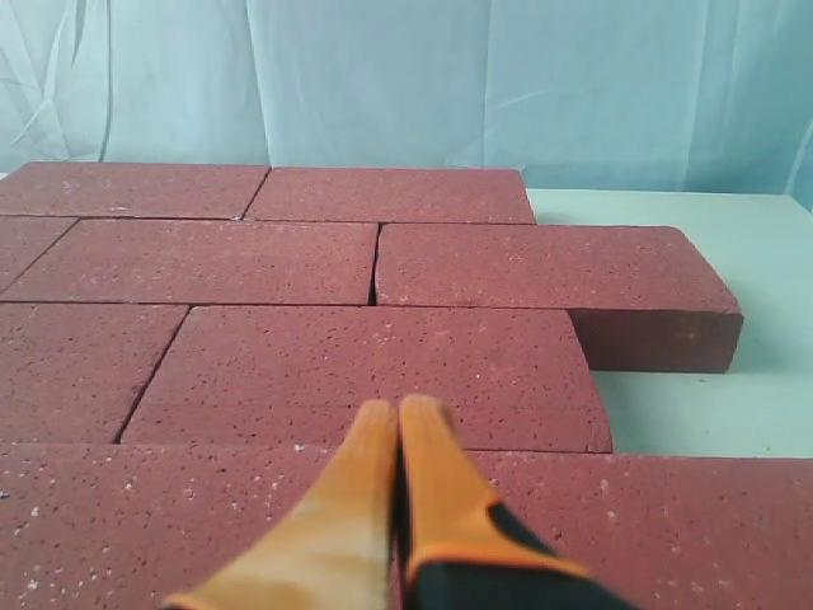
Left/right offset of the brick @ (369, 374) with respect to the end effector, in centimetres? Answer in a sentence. Taken left-right from the claw, the brick @ (369, 374) is located 1.7 cm left.
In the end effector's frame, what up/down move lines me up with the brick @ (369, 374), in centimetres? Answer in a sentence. The up/down move of the end effector in its own frame that lines it up with the brick @ (369, 374) is 9.7 cm down.
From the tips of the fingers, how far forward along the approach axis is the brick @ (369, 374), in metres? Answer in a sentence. The forward offset of the brick @ (369, 374) from the gripper's fingertips along the approach axis is 0.201 m.
